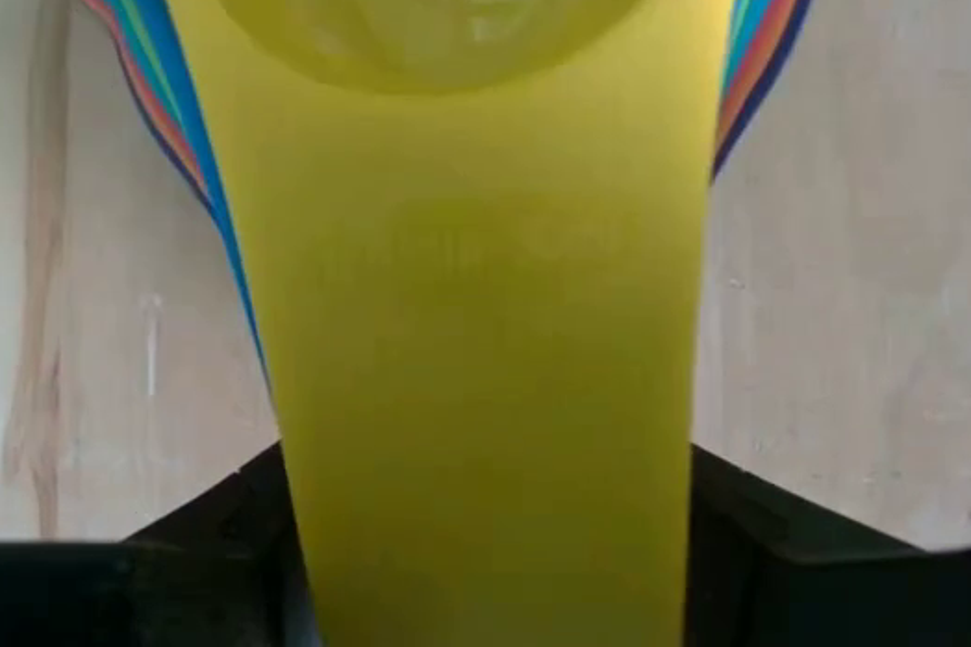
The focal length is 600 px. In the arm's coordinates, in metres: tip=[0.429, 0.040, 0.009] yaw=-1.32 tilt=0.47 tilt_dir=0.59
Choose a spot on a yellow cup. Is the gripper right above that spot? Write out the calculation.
Yellow cup: at (479, 406)
Where the gripper would land: (464, 419)
Offset right in the image ≈ 0.005 m
Offset up in the image ≈ 0.006 m
Image right, in the arm's axes = (cos(yaw), sin(yaw)) = (cos(-1.32), sin(-1.32)) = (0.248, -0.969)
Image up, in the arm's axes = (-sin(yaw), cos(yaw)) = (0.969, 0.248)
Move = offset right × image right + offset up × image up = 0.005 × (0.248, -0.969) + 0.006 × (0.969, 0.248) = (0.007, -0.003) m
Goal = tip + move = (0.429, 0.040) + (0.007, -0.003) = (0.436, 0.037) m
Length of the move = √(0.007² + (-0.003)²) = 0.008 m
Lined up (within 0.02 m)? 0.008 < 0.02, so yes
